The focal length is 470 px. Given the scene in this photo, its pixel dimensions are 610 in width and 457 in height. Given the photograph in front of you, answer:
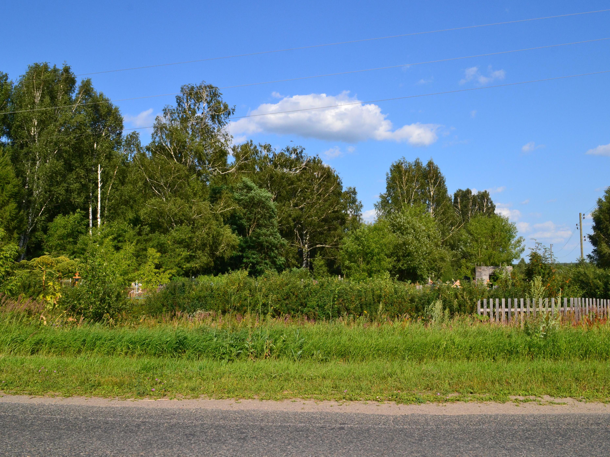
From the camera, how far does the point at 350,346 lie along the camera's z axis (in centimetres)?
862

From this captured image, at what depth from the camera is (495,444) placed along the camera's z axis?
4.49m

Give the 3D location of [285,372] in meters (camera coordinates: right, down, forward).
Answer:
(-0.29, 2.21, 7.26)

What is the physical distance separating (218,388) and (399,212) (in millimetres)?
44678

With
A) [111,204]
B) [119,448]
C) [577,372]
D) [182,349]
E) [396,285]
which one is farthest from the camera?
[111,204]

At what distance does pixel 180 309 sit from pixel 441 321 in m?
7.41

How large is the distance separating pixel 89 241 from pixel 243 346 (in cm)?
2824

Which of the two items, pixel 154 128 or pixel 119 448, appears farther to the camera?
pixel 154 128

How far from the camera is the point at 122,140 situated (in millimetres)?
47143

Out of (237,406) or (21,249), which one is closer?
(237,406)

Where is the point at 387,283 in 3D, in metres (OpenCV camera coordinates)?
(2.42, 1.60, 13.65)

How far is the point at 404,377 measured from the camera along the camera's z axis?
6.92 metres

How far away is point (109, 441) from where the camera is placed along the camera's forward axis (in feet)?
15.4

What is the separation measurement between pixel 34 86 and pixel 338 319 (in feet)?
131

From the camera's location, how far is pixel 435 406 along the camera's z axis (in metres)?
5.80

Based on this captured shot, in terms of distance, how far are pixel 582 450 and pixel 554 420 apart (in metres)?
0.90

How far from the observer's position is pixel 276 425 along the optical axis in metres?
5.13

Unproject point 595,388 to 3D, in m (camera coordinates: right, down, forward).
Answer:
(4.02, 2.21, 6.33)

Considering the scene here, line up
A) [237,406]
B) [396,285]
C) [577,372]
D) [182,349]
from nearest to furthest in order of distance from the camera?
1. [237,406]
2. [577,372]
3. [182,349]
4. [396,285]

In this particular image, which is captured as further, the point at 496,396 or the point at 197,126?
the point at 197,126

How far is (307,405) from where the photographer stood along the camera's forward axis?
19.3 feet

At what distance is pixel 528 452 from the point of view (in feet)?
14.0

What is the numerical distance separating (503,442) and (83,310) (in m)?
10.1
